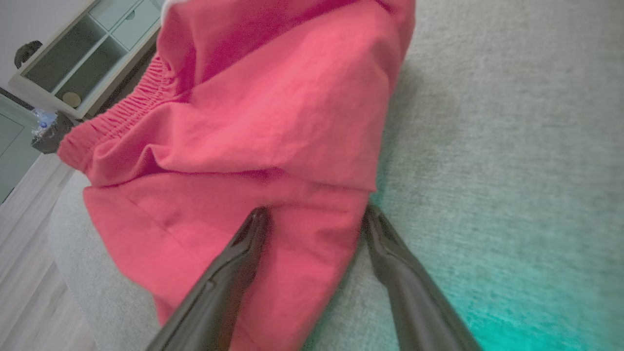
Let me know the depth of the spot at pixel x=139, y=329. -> approximately 152 mm
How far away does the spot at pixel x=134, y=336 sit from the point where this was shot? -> approximately 155 mm
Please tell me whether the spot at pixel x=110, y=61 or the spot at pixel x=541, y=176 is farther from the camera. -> the spot at pixel x=110, y=61
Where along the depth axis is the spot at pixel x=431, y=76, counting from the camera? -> approximately 110 mm
